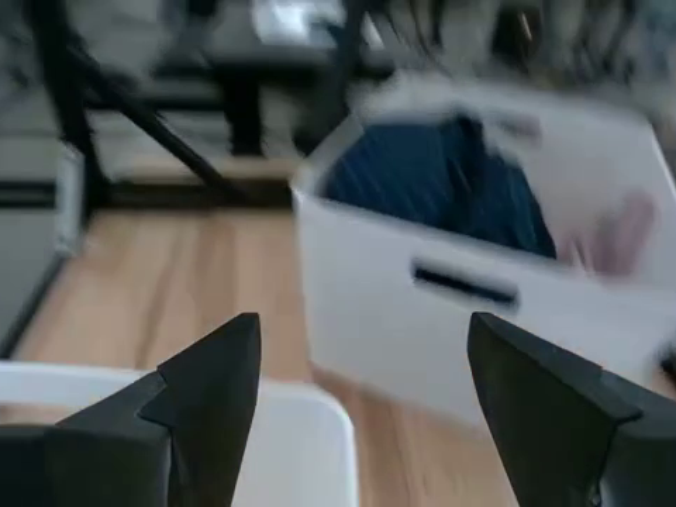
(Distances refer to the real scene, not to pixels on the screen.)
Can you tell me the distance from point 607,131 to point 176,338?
1.884ft

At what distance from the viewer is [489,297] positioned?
14.05 inches

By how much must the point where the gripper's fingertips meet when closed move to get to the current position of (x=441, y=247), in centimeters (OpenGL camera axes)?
(6.8, 2.4, -22.3)

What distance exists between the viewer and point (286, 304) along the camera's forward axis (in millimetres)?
574

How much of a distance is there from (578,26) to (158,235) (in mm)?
5032

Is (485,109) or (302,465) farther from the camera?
(485,109)

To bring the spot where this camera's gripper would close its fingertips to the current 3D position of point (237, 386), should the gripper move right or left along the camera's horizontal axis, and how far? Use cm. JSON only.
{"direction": "left", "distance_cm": 2.5}

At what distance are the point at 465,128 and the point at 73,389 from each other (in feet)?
1.360

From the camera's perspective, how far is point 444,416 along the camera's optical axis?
46.5 centimetres

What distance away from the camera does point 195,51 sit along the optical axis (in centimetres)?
106.9

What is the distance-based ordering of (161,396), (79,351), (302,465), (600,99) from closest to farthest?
(161,396) < (302,465) < (79,351) < (600,99)

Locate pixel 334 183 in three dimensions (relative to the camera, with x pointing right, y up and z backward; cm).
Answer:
(-0.4, 6.0, -39.5)

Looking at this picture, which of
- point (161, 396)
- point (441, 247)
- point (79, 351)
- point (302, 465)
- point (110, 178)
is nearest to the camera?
point (161, 396)

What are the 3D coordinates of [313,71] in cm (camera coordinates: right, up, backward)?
(-5.4, 38.9, -96.8)

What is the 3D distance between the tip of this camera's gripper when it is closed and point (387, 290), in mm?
274

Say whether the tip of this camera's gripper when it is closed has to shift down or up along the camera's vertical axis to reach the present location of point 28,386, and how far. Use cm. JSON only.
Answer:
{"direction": "down", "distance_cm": 4.6}

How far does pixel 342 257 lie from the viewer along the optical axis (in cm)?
37.6

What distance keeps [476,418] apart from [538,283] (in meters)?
0.187

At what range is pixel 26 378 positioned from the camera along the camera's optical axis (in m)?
0.210

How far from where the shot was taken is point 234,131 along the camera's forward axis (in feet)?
3.399

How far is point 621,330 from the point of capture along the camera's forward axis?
1.061 ft

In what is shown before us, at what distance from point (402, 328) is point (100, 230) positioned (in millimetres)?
501

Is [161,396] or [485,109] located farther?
[485,109]

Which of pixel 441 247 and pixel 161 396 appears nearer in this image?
pixel 161 396

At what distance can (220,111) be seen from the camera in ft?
3.309

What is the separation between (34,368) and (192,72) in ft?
3.177

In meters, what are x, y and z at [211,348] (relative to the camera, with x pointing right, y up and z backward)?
(-0.023, -0.018, -0.083)
